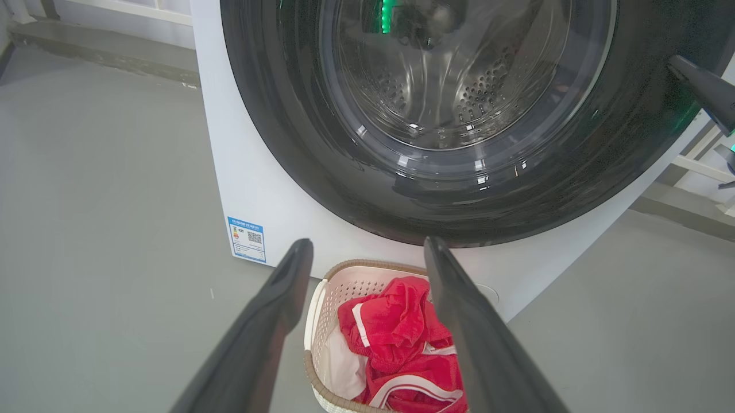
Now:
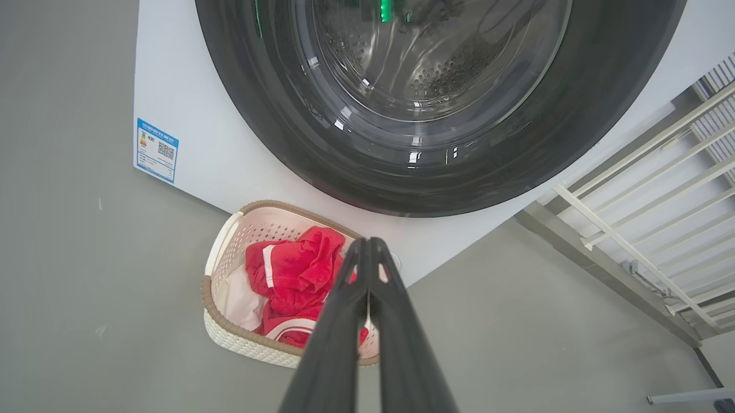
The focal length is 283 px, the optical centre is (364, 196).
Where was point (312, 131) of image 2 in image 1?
[371, 187]
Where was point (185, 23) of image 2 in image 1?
[242, 127]
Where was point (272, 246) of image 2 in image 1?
[360, 305]
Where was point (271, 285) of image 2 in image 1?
[367, 345]
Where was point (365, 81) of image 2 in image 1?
[413, 125]
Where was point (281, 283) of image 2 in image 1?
[376, 341]
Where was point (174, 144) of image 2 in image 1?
[260, 230]
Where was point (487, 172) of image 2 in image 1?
[572, 178]
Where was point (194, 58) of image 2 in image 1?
[256, 153]
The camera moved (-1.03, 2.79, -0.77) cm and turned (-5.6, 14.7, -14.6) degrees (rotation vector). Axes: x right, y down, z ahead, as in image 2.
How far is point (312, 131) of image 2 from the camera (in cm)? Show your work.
Match in image 1: (371, 187)
Lens distortion: small
With the camera's turn undone = (371, 187) rotated by (5.6, -14.7, 14.6) degrees = (303, 151)
Parallax in y = 151 − 131 = 20 px
Pixels from centre = 151 − 196 = -45 px
Depth = (focal length × move down − pixels from centre × move ahead) / parallax = (283 × 2.79 − (-45) × (-0.77)) / 20 = (789.57 − 34.65) / 20 = 754.92 / 20 = 37.7 cm
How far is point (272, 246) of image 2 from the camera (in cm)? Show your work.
Match in image 1: (360, 305)
Lens distortion: small
With the camera's turn undone = (360, 305) rotated by (5.6, -14.7, 14.6) degrees = (263, 265)
Parallax in y = 265 − 246 = 19 px
Pixels from centre = 265 − 196 = 69 px
Depth = (focal length × move down − pixels from centre × move ahead) / parallax = (283 × 2.79 − 69 × (-0.77)) / 19 = (789.57 − (-53.13)) / 19 = 842.7 / 19 = 44.4 cm
